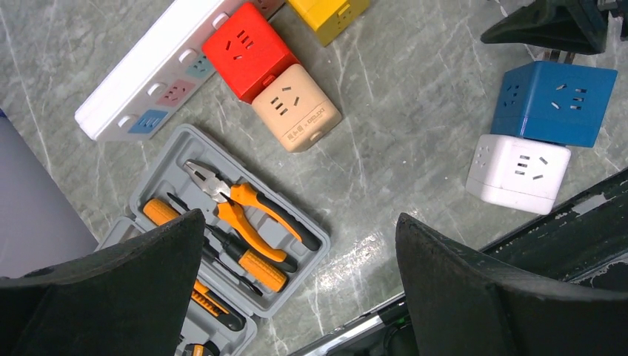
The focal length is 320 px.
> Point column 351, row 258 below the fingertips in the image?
yes
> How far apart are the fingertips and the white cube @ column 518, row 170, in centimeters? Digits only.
20.4
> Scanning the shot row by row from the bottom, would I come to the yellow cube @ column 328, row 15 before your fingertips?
no
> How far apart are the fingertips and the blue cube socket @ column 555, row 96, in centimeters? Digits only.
22.9
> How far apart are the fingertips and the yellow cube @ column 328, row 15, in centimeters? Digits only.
18.6
